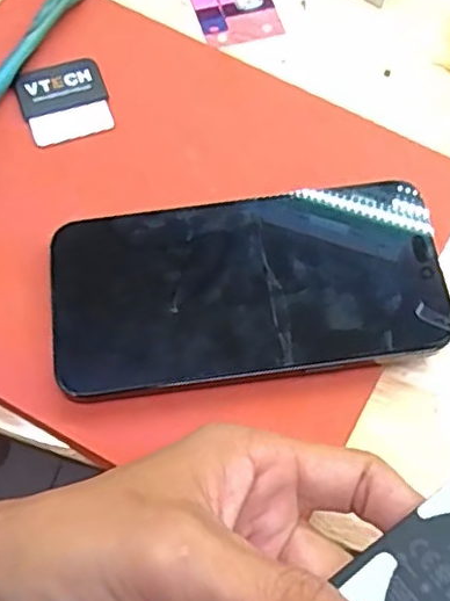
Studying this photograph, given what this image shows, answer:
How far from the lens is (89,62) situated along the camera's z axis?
340 millimetres

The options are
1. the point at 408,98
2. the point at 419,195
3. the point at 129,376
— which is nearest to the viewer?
the point at 129,376

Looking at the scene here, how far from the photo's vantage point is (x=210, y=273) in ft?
0.944

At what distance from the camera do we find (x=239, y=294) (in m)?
0.283

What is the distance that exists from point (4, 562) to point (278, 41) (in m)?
0.279

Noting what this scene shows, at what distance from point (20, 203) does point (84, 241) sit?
3.8 cm

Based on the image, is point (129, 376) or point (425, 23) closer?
point (129, 376)

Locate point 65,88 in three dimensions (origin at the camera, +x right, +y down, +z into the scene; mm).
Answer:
(-75, -100, 334)

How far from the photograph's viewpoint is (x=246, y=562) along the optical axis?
172mm

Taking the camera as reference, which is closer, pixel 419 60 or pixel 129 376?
pixel 129 376

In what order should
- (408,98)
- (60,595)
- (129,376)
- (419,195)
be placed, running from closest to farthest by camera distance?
(60,595)
(129,376)
(419,195)
(408,98)

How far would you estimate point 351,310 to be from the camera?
0.919 ft

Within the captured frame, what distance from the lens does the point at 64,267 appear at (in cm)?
29.3

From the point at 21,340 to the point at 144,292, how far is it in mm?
54

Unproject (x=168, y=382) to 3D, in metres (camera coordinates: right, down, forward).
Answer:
(-0.022, 0.032, 0.274)

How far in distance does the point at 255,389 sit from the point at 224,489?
0.086m

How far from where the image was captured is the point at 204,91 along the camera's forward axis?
0.334m

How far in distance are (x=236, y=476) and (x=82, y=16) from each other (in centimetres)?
25.3

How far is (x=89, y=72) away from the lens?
33.7cm

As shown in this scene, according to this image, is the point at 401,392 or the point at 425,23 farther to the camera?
the point at 425,23

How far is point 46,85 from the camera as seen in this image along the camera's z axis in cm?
33.3

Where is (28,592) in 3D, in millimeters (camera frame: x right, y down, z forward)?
(-48, 72, 174)

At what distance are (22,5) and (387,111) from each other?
190mm
